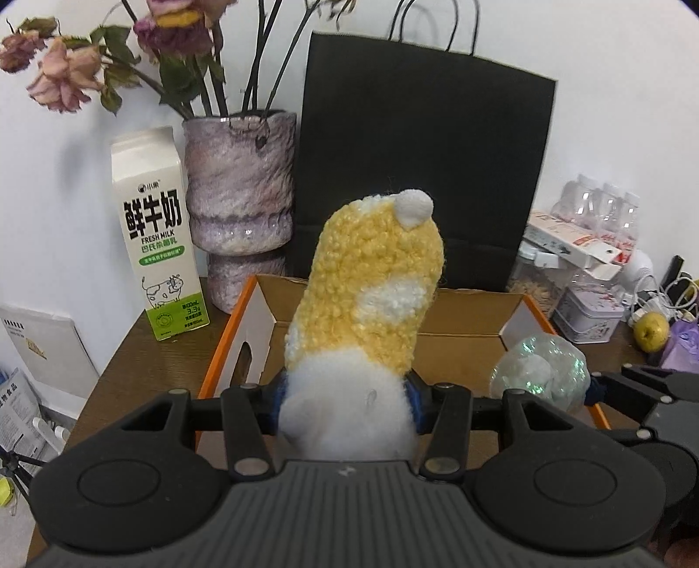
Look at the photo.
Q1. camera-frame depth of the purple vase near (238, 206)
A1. It's about 30.2 centimeters away.

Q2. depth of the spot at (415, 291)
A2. It's about 11.2 centimeters away.

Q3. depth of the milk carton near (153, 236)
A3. It's about 28.2 centimeters away.

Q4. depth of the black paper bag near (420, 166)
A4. It's about 29.9 centimeters away.

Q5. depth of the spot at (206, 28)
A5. It's about 16.4 centimeters away.

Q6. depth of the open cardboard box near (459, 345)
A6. It's about 38.0 centimeters away.

